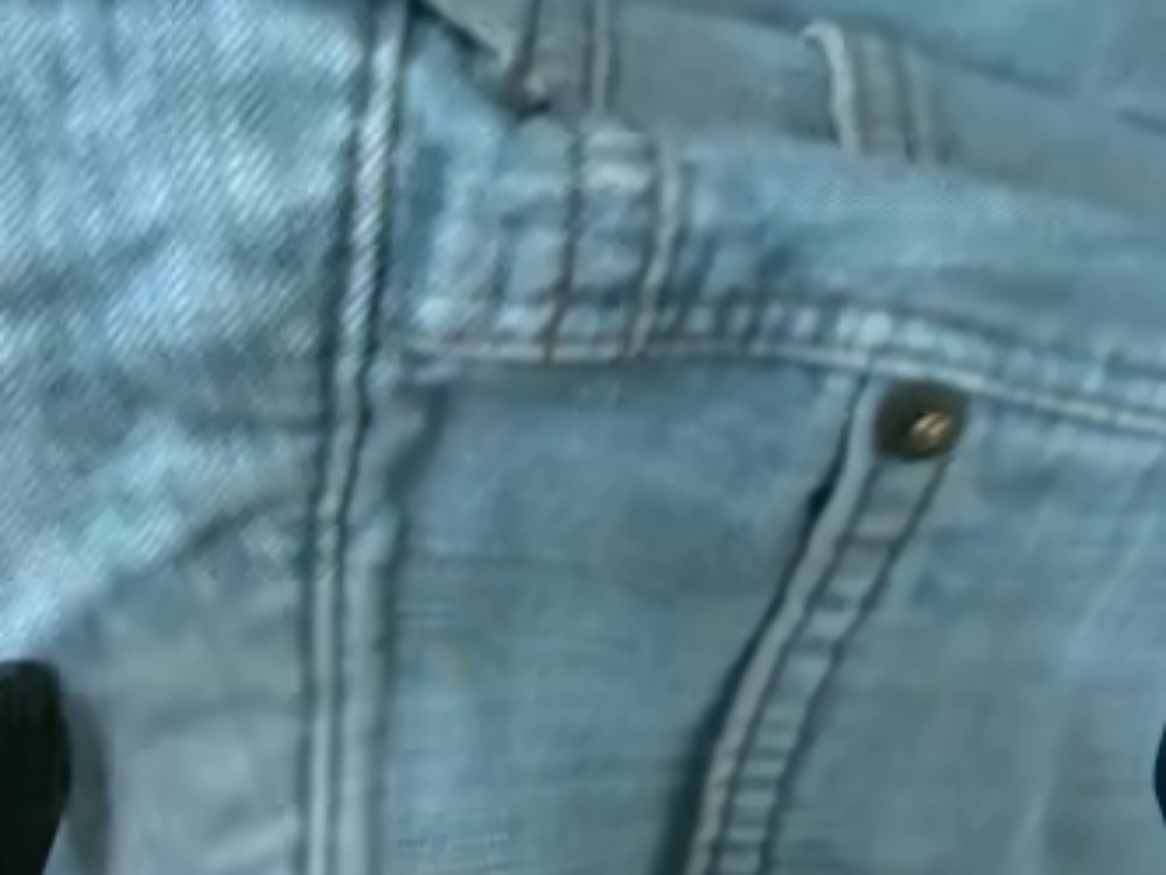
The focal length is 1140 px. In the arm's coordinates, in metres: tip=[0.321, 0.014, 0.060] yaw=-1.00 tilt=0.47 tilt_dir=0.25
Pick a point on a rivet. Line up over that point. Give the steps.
Rivet: pixel (922, 418)
Spot straight below the gripper: (538, 544)
Gap right in the image ≈ 0.056 m
Gap up in the image ≈ 0.019 m
Image right, in the arm's axes = (cos(yaw), sin(yaw)) = (cos(-1.00), sin(-1.00)) = (0.540, -0.841)
Image up, in the arm's axes = (-sin(yaw), cos(yaw)) = (0.841, 0.540)
Move = gap right * image right + gap up * image up = 0.056 * (0.540, -0.841) + 0.019 * (0.841, 0.540) = (0.046, -0.037) m
Target = tip + move = (0.321, 0.014) + (0.046, -0.037) = (0.367, -0.023) m
Distance to move = sqrt(0.046^2 + (-0.037)^2) = 0.059 m
Lined up already (within 0.02 m)? 0.059 >= 0.02, so no
